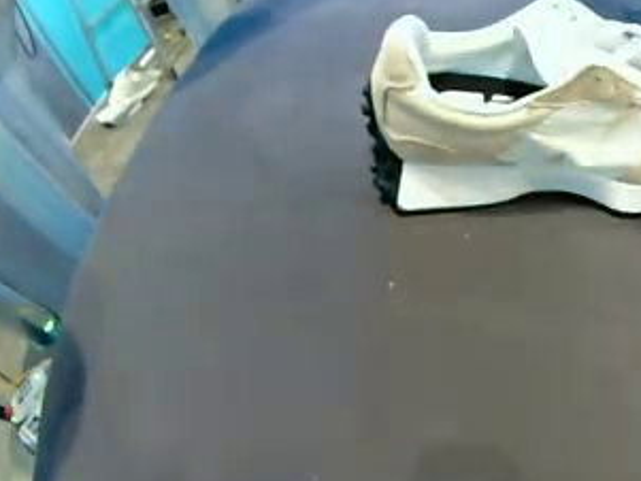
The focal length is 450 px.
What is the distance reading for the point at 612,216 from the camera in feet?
0.851

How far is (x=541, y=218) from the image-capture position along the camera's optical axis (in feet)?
0.899

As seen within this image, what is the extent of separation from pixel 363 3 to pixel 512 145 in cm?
34.4

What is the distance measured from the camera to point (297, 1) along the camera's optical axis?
0.538 metres

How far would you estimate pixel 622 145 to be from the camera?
8.64 inches

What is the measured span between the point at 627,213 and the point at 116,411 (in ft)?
1.319

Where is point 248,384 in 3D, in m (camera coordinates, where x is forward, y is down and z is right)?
(0.280, 0.088, -0.050)

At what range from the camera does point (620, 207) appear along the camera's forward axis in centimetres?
24.6

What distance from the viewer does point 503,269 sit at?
0.264 m

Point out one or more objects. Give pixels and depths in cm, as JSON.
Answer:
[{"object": "shoe", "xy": [554, 115], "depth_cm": 21.7}]

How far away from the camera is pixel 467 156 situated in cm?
26.4

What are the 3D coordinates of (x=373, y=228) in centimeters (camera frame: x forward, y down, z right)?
(30.8, -0.8, 3.6)

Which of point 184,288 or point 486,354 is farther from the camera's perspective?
point 184,288

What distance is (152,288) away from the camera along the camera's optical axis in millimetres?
350

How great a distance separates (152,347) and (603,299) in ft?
1.046

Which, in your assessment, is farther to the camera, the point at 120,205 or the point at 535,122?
the point at 120,205

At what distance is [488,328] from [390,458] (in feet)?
0.316

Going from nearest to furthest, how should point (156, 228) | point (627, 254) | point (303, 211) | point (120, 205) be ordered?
1. point (627, 254)
2. point (303, 211)
3. point (156, 228)
4. point (120, 205)
